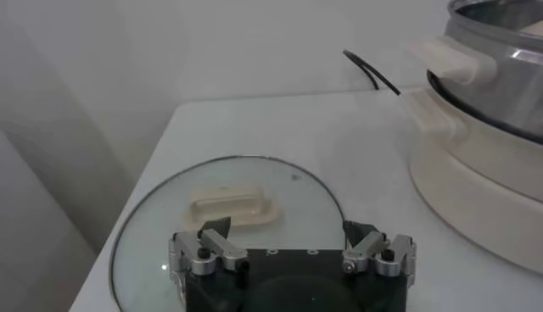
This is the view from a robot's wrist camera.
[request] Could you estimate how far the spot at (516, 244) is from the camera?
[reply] About 27.2 cm.
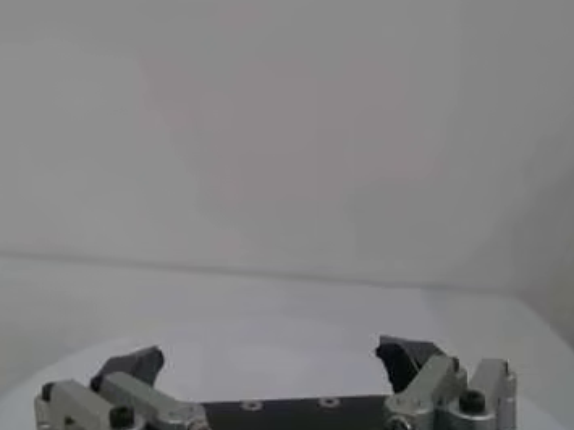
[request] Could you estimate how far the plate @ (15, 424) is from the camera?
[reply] About 26.8 cm.
